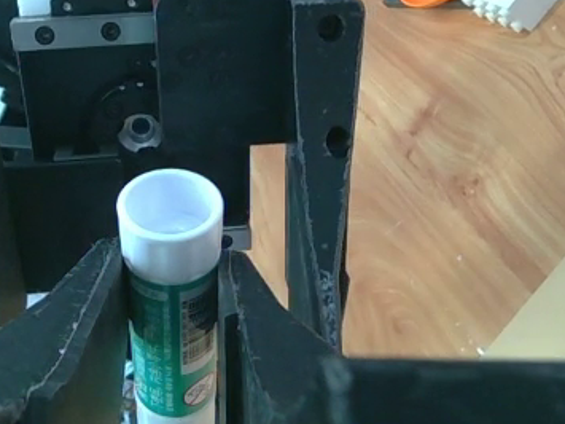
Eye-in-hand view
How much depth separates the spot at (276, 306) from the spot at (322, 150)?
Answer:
3.7 inches
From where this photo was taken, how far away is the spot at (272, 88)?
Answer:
8.4 inches
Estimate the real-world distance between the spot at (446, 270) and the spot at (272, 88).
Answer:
12.2 inches
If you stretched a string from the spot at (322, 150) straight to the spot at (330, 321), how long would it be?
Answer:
1.9 inches
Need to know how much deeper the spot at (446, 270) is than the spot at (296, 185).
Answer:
11.5 inches
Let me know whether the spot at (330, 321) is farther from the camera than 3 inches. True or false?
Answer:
True
